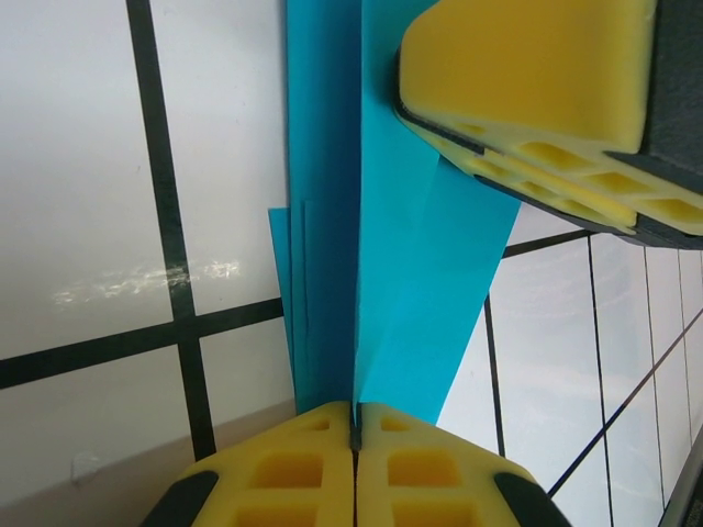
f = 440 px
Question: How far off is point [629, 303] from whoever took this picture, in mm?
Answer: approximately 255 millimeters

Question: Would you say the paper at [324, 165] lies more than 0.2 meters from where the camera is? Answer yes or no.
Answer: no

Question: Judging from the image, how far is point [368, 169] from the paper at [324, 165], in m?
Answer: approximately 0.010 meters

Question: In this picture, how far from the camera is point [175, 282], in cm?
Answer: approximately 7.5 centimeters

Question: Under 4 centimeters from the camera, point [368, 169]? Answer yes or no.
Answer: no

